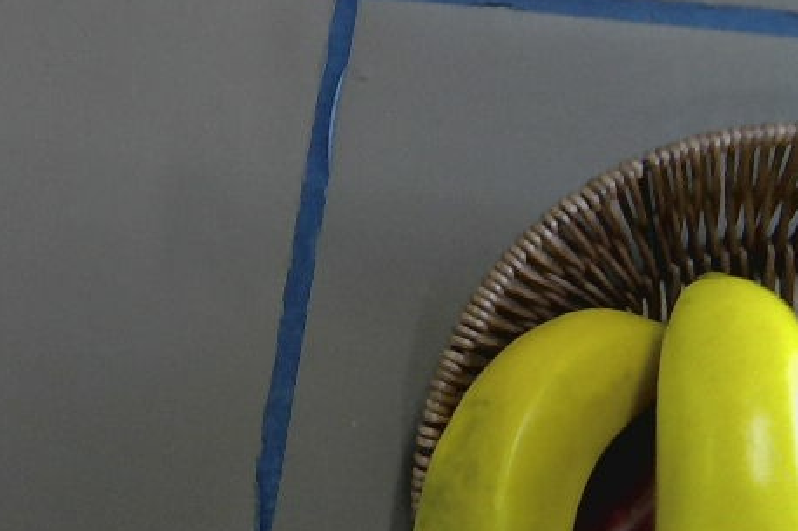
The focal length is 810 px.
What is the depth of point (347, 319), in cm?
30.1
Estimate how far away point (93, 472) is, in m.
0.308
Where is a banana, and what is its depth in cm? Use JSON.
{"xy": [527, 436], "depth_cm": 22.4}
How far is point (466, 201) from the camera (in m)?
0.300
